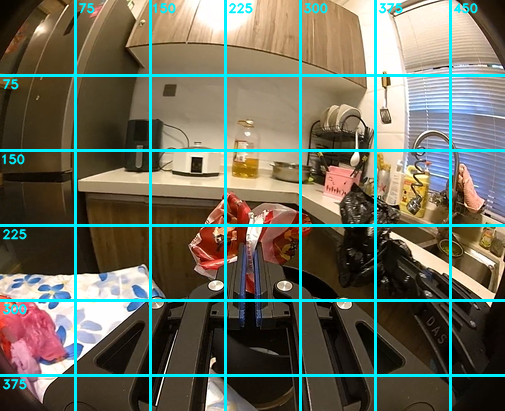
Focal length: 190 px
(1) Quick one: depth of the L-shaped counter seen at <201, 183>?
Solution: 77.7 cm
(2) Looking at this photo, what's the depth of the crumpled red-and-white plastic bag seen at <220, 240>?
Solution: 14.8 cm
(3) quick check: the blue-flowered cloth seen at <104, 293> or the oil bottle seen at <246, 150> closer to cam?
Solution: the blue-flowered cloth
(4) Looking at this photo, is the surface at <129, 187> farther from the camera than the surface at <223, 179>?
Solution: no
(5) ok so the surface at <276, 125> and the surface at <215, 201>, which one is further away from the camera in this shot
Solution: the surface at <276, 125>
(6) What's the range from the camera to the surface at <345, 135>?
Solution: 101.0 cm
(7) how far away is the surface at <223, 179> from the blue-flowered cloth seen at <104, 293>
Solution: 72.2 cm
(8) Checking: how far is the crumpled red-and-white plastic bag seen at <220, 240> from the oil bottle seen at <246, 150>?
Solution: 95.9 cm
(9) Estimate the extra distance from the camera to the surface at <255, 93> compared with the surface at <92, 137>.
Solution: 53.5 cm
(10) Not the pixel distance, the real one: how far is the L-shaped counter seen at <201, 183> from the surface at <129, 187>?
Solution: 30.8 cm
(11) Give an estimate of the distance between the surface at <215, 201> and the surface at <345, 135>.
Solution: 85.1 cm
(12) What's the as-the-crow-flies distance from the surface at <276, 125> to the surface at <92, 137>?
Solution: 114.6 cm
